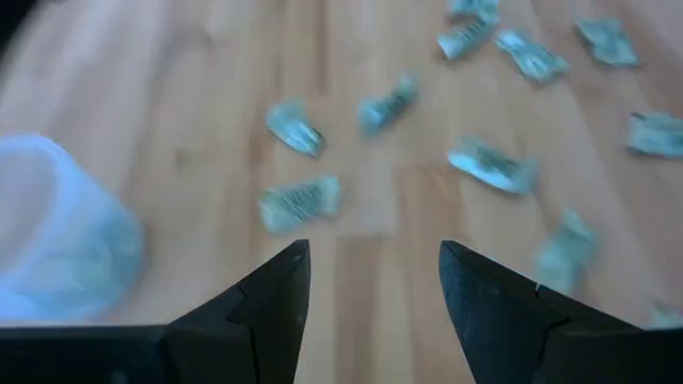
1. So how far away from us is the green-and-white Stevia sachet at column 300, row 202 in this picture?
I'd estimate 241 millimeters.
2. how long is the green-and-white Stevia sachet at column 300, row 202
About 58 millimeters, I think.
